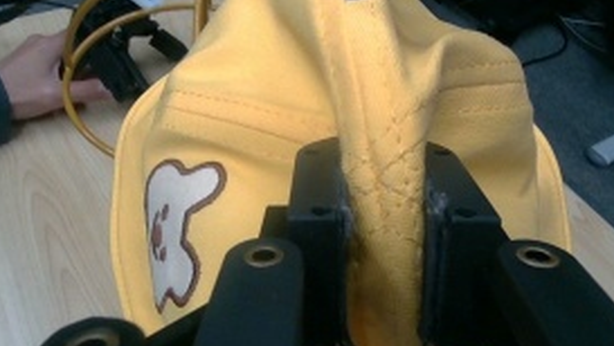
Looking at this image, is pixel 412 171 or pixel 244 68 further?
pixel 244 68

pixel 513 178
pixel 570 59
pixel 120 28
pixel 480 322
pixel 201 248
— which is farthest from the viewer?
pixel 570 59

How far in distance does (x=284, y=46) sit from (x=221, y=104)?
2.1cm

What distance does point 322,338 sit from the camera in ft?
0.272

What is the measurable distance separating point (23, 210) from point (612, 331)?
1.577 feet

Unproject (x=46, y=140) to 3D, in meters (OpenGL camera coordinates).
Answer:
(-0.259, 0.033, -0.492)

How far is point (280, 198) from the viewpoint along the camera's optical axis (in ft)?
0.361

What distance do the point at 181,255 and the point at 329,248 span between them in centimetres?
5.1

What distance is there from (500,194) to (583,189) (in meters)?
1.407

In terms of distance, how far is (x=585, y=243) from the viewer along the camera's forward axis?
1.579 ft

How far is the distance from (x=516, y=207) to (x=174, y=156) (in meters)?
0.098

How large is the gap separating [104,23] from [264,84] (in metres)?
0.402

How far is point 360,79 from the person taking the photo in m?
0.091

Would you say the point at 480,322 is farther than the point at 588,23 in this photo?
No

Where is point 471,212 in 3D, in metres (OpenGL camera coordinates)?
(0.026, -0.006, -0.077)

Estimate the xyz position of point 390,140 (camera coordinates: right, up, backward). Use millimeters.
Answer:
(15, 6, -90)

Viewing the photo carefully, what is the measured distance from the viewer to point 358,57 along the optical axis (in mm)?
91

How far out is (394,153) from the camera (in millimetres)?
89

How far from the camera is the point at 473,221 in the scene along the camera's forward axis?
7.5cm

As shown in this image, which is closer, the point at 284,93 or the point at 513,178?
the point at 284,93

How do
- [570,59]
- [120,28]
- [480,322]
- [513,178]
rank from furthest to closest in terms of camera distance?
1. [570,59]
2. [120,28]
3. [513,178]
4. [480,322]

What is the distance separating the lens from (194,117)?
12.0 centimetres

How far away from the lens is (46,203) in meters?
0.448
